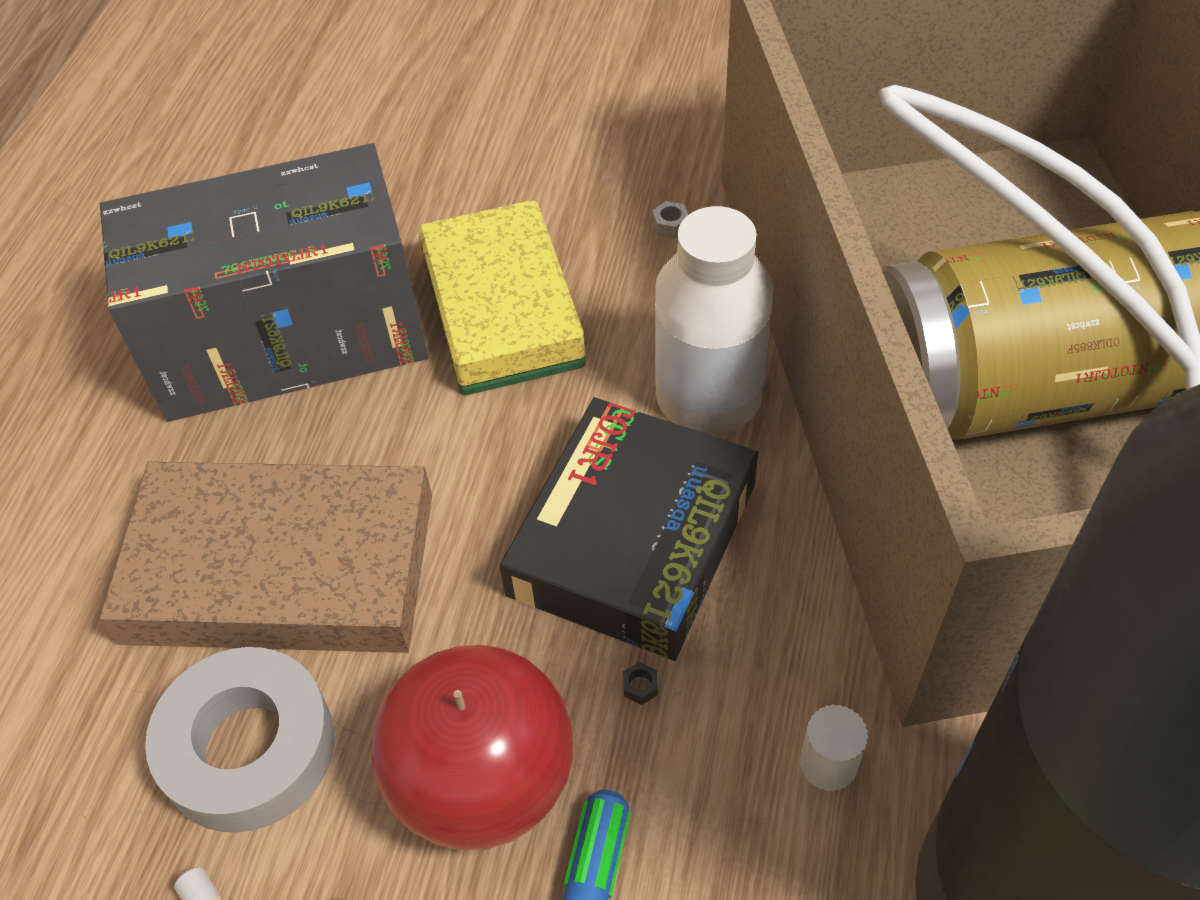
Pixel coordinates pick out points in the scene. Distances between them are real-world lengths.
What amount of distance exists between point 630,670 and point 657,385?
13.4cm

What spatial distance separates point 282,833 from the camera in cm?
46.1

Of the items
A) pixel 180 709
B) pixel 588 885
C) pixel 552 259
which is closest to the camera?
pixel 588 885

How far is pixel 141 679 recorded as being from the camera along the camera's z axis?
1.635 ft

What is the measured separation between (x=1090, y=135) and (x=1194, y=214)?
147 mm

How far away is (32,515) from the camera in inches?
21.46

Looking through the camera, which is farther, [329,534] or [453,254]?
[453,254]

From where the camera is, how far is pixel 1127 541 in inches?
9.69

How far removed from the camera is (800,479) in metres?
0.541

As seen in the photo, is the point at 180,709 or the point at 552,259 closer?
the point at 180,709

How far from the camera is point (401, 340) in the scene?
0.572 metres

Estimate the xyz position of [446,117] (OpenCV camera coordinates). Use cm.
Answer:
(-8.2, -17.8, 68.5)

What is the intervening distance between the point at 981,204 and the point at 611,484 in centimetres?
25.5

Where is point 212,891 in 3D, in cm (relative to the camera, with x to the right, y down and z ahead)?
(-13.3, 15.2, 44.0)

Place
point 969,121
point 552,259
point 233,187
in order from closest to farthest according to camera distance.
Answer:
point 969,121
point 233,187
point 552,259

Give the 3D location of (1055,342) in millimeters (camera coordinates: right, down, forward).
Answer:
(175, -41, 490)

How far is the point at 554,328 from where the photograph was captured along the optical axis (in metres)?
0.563

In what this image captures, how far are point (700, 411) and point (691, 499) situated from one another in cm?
5.3

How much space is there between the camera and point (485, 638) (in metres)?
0.503

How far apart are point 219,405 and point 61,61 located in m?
0.398

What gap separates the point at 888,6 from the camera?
567 millimetres

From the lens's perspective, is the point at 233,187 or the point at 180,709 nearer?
the point at 180,709

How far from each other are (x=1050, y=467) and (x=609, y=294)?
0.213m
